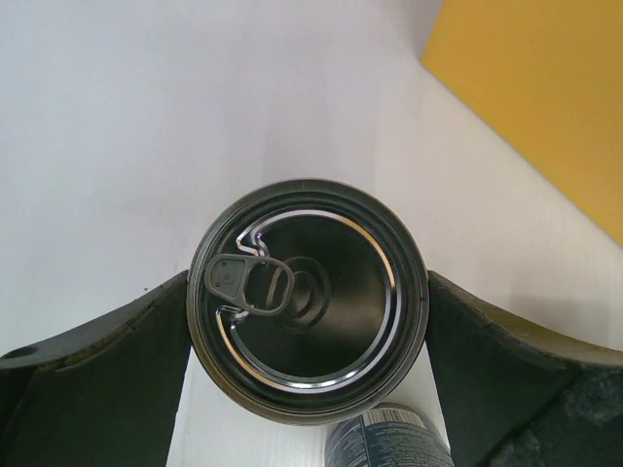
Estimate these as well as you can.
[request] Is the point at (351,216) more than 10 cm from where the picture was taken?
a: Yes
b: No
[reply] a
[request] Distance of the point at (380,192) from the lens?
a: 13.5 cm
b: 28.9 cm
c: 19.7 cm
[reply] b
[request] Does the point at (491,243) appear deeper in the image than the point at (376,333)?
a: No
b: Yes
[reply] b
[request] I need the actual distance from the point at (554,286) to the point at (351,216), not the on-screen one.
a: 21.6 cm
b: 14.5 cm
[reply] a
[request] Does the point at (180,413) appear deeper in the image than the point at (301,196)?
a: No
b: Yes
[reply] b
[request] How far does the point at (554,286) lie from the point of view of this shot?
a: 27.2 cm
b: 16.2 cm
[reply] a
